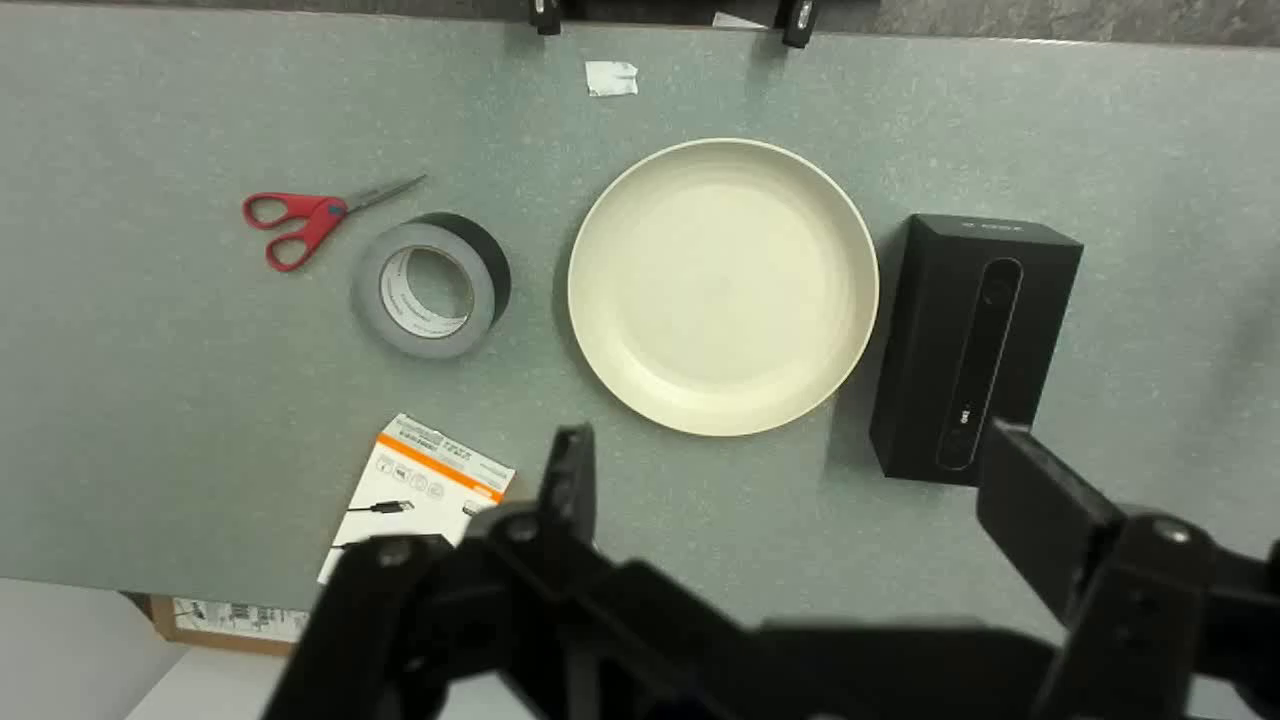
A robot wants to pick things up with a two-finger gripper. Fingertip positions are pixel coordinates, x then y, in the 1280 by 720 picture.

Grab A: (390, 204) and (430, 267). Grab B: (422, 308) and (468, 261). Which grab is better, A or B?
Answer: A

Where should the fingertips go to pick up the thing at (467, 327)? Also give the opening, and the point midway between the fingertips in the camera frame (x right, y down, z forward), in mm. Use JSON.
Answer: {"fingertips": [[456, 306], [487, 346]], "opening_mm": 44, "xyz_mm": [-151, -32, 647]}

